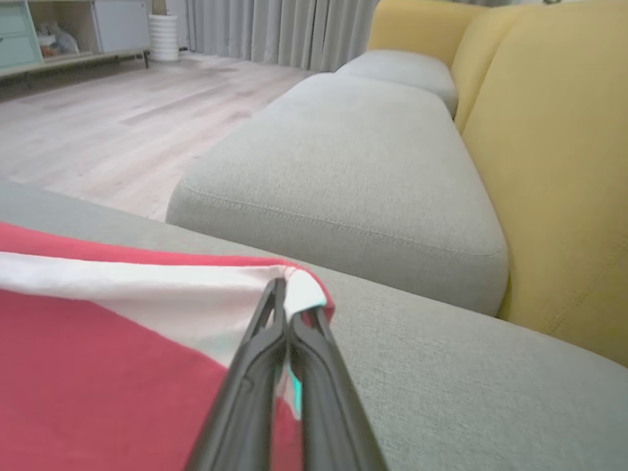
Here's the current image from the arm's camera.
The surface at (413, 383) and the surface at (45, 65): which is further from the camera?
the surface at (45, 65)
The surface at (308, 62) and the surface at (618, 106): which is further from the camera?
the surface at (308, 62)
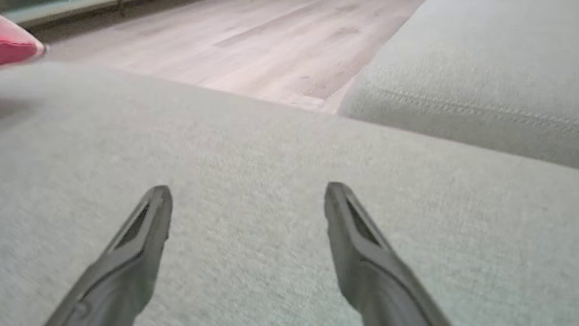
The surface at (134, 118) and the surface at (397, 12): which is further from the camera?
the surface at (397, 12)
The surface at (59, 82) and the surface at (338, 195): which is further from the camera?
the surface at (59, 82)
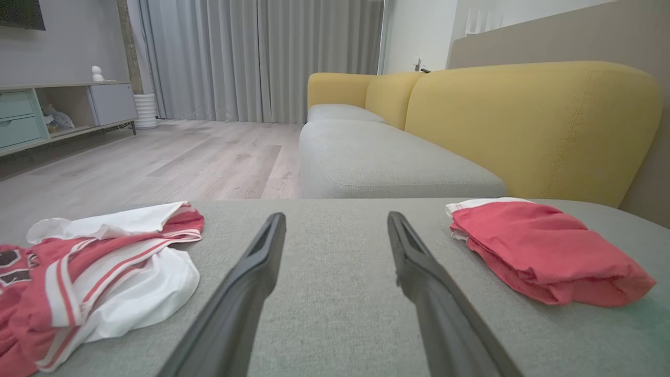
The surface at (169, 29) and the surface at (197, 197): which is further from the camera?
the surface at (169, 29)
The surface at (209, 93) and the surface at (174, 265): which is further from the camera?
the surface at (209, 93)
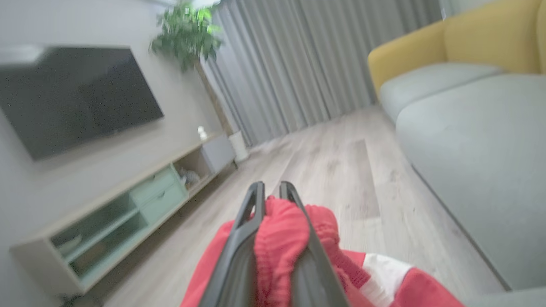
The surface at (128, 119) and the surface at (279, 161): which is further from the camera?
the surface at (279, 161)
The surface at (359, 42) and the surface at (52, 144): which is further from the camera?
the surface at (359, 42)
